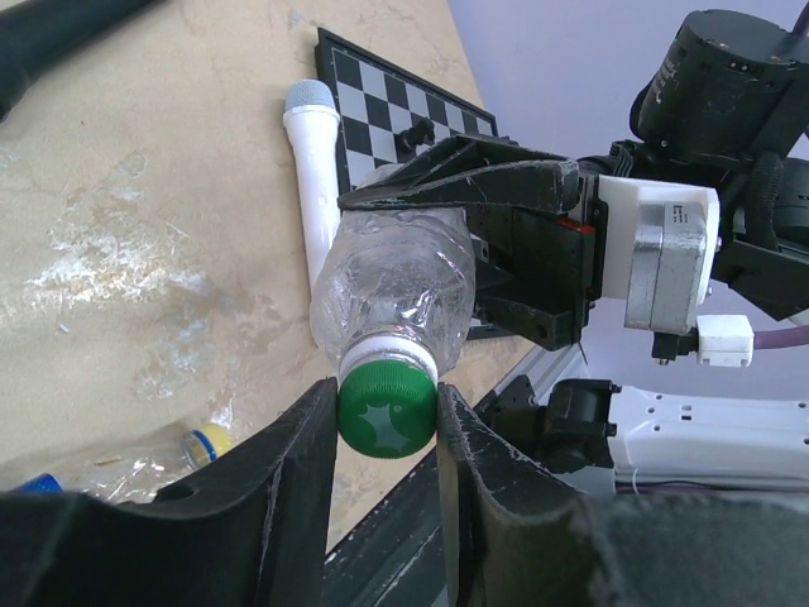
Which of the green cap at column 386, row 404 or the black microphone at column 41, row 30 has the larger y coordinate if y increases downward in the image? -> the green cap
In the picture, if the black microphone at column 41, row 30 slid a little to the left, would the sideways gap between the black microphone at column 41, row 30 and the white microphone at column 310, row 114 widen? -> yes
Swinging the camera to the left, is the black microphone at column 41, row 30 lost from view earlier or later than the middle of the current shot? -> later
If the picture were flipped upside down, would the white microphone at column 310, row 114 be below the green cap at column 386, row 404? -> yes
